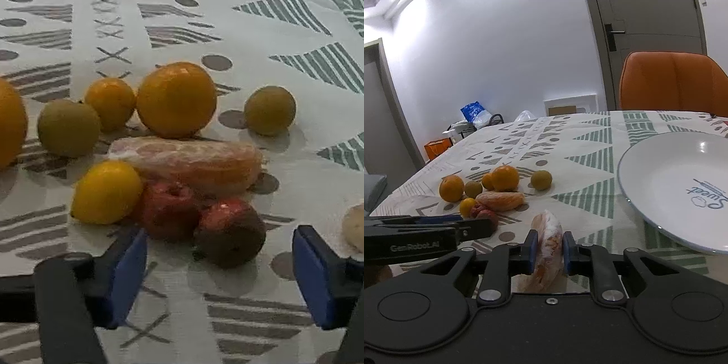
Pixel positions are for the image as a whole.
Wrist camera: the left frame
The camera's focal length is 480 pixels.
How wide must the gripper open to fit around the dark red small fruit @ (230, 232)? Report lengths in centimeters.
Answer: 2.6 cm
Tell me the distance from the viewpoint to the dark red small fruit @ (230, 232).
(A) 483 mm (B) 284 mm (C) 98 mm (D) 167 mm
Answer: D
